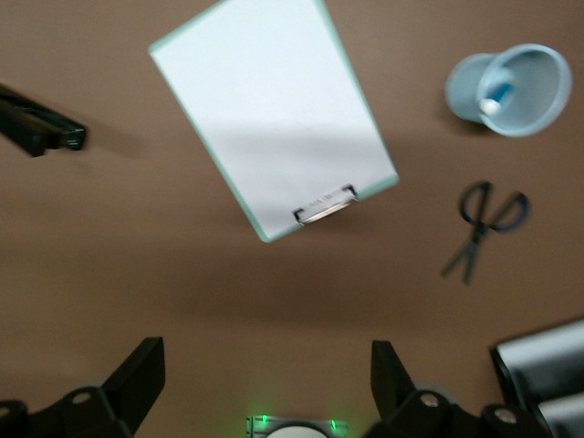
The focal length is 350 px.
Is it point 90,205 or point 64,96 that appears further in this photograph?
point 90,205

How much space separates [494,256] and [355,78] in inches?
13.47

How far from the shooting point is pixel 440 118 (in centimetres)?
47.3

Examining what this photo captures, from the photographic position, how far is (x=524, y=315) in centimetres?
57.6

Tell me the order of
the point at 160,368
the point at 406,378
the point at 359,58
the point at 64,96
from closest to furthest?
the point at 406,378, the point at 160,368, the point at 359,58, the point at 64,96

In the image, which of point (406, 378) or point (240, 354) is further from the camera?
point (240, 354)

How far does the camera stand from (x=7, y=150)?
0.511 m

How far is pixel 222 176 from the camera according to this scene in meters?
0.512

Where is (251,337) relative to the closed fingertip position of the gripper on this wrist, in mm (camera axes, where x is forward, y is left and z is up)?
(448, 64, -143)

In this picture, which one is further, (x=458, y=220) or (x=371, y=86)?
(x=458, y=220)

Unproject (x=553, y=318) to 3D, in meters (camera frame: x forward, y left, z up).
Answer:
(0.575, -0.426, -0.161)

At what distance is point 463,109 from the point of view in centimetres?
42.6

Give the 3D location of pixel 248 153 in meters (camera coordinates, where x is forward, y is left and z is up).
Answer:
(0.498, 0.064, 0.094)

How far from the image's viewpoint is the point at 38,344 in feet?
2.088

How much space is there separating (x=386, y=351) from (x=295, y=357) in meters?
0.527

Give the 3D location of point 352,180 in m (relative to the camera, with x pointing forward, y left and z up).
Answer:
(0.506, -0.084, 0.058)

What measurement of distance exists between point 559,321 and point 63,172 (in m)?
0.819

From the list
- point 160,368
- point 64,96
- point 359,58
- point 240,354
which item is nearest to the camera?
point 160,368

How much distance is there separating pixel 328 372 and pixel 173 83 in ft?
1.752

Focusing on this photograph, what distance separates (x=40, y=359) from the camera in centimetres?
64.9

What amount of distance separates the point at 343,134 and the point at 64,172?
1.354 ft

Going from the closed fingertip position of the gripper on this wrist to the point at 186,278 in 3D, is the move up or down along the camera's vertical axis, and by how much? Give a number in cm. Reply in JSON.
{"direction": "down", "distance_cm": 3.5}

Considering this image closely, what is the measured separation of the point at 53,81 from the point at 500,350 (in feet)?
2.588

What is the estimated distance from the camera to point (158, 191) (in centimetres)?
52.4

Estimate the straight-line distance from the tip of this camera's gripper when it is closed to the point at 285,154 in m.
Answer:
0.366

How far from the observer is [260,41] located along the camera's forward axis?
0.448 meters

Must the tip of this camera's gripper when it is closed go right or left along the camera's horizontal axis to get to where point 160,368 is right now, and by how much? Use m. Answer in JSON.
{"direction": "left", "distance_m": 0.045}
